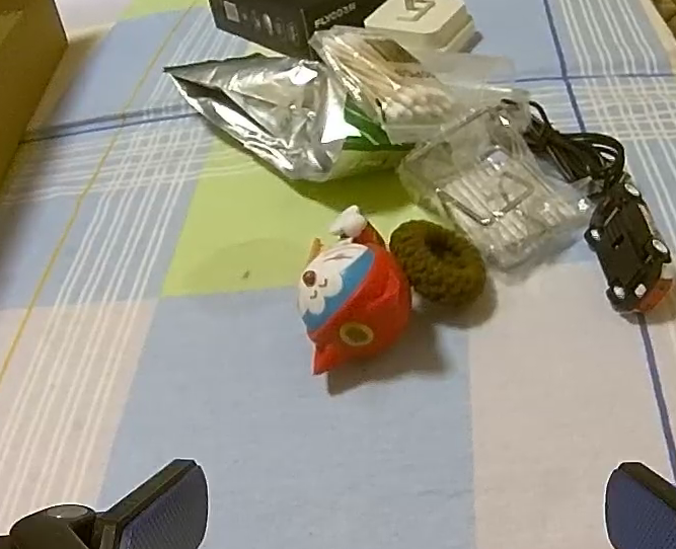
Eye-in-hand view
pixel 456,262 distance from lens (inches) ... 12.8
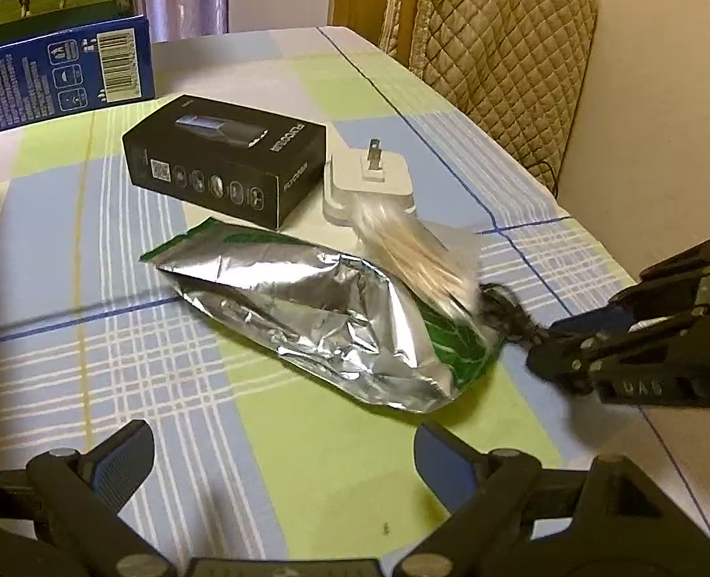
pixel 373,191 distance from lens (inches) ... 12.4
